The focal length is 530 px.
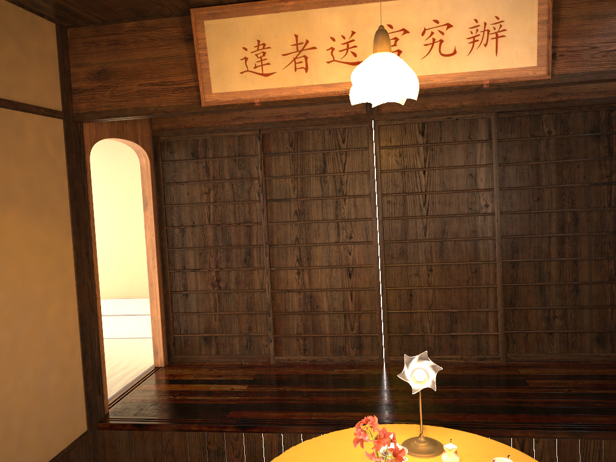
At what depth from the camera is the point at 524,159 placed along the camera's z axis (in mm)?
4208

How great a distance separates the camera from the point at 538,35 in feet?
9.66

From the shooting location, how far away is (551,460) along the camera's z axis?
123 inches

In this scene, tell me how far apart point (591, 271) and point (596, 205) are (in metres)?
0.52

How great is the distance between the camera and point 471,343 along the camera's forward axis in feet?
14.2

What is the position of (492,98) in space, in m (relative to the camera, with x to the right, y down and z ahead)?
(1.44, -0.91, 4.16)

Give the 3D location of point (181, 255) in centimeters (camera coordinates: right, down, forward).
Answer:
(-112, 35, 470)

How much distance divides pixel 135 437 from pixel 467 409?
2184mm

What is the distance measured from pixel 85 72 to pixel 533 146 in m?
3.32

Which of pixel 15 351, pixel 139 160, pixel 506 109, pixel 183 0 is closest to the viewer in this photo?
pixel 15 351

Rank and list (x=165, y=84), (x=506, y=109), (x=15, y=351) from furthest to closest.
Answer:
1. (x=506, y=109)
2. (x=165, y=84)
3. (x=15, y=351)

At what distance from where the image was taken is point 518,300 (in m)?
4.28

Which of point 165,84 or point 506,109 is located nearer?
point 165,84

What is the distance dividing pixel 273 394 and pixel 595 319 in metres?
2.59

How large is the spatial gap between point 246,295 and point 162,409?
122cm

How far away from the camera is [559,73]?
299 centimetres

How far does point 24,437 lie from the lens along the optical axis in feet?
9.46

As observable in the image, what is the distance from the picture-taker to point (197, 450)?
346 cm

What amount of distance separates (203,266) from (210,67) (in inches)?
78.5

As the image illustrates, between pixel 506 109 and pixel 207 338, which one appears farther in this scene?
pixel 207 338

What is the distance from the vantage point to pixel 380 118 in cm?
429

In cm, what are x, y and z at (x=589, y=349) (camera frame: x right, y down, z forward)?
(223, 106, 422)
